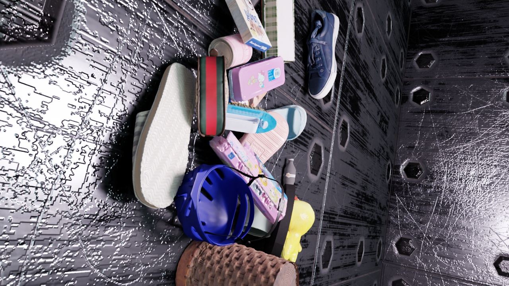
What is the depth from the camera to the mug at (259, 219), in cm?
93.7
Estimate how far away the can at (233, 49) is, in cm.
78.3
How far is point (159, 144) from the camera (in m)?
0.618
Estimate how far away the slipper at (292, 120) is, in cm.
103.3
